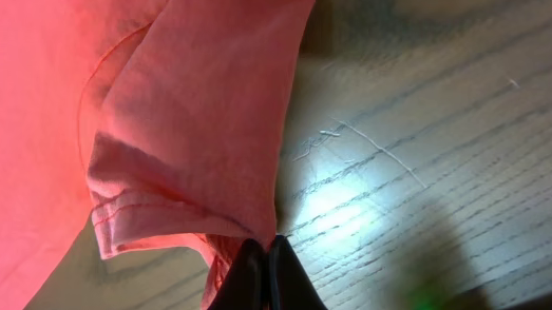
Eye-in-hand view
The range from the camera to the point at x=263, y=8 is 6.0 inches.
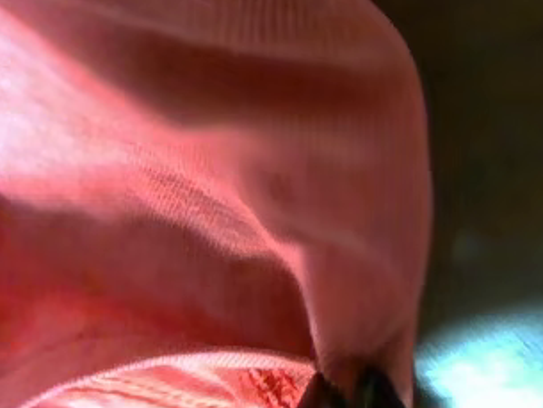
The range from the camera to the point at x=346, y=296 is 3.7 inches.
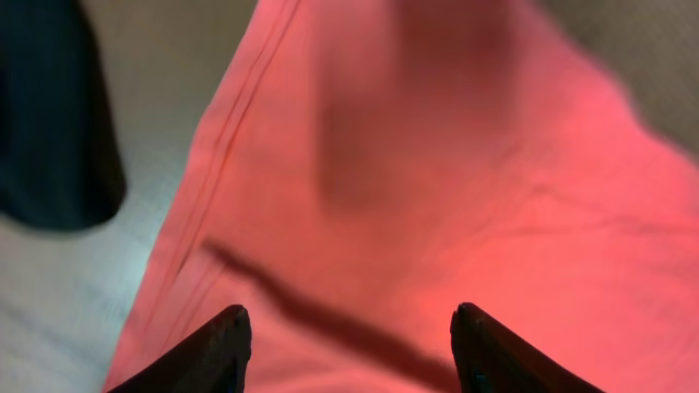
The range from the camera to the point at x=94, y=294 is 7.7 inches.
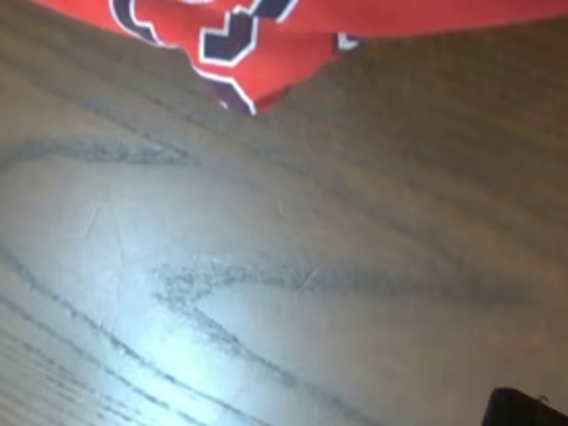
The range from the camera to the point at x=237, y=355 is 9.4 inches.
